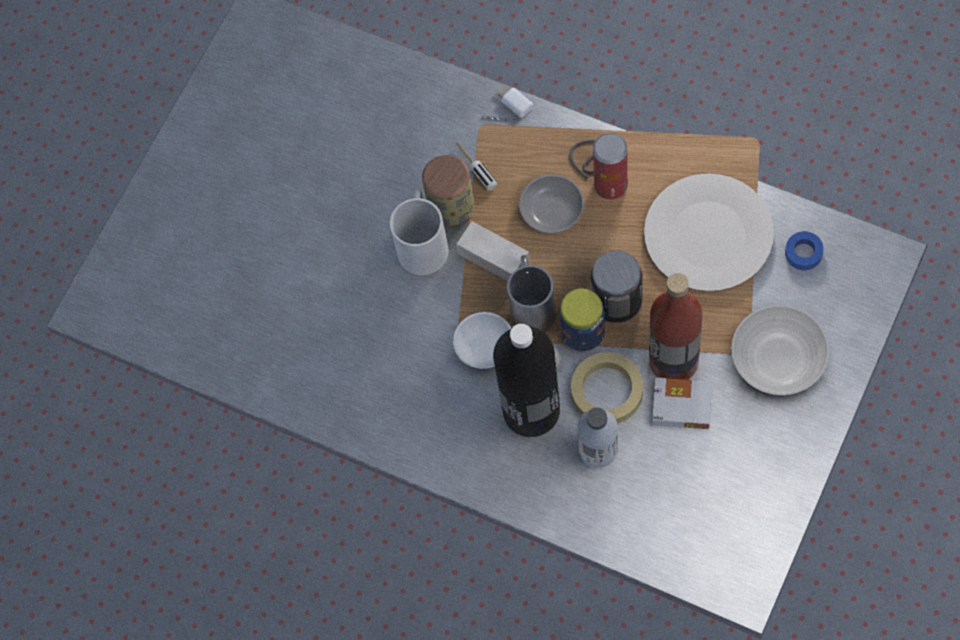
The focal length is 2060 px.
Input: Estimate depth: the mug at (419, 235). Report lengths in metres.
Output: 3.26 m
Input: Not the length, the width: how wide is the bowl at (780, 349) in metres?
Output: 0.14 m
Input: Before I do anything, I need to know how wide the mug at (419, 235) is. Report lengths in metres.
Output: 0.08 m
Input: Give an estimate of the overall length of the mug at (419, 235). Report lengths in metres.
Output: 0.12 m
Input: Based on this photo, what's the distance between the bowl at (780, 349) and the mug at (419, 235) in metres?
Output: 0.59 m
